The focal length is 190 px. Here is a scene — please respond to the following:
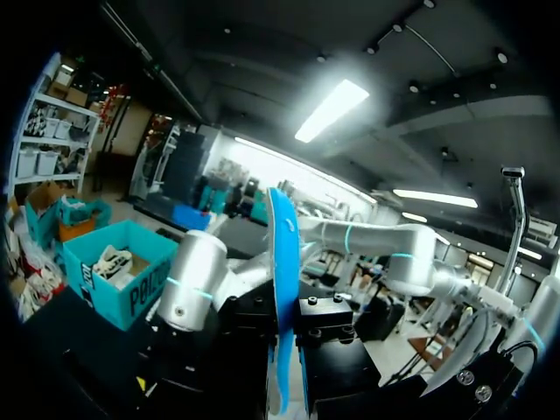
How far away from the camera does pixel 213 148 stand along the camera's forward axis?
14.060 feet

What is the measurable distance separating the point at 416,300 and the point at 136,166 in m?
6.652

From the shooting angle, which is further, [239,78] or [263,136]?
[263,136]

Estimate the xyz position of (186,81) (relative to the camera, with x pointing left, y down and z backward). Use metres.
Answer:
(2.029, -2.754, -2.685)

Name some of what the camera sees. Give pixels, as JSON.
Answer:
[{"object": "insole", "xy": [283, 290]}]

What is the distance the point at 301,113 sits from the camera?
3.141 metres

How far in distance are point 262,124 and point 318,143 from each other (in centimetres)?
152.7

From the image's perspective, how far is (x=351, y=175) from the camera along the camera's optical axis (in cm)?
462.2

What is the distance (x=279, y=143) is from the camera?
439.6 cm

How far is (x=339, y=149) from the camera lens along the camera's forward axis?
3.584 meters

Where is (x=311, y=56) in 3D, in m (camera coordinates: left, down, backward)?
(-0.321, -1.941, -1.632)

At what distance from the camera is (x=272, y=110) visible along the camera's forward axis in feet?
11.367

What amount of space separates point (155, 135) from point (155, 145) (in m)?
0.251

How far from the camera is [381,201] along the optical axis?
486.7cm

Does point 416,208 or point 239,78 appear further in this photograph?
point 416,208

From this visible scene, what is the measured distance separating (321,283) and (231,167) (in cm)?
322.7

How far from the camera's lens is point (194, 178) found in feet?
5.796

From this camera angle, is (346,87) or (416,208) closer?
(346,87)
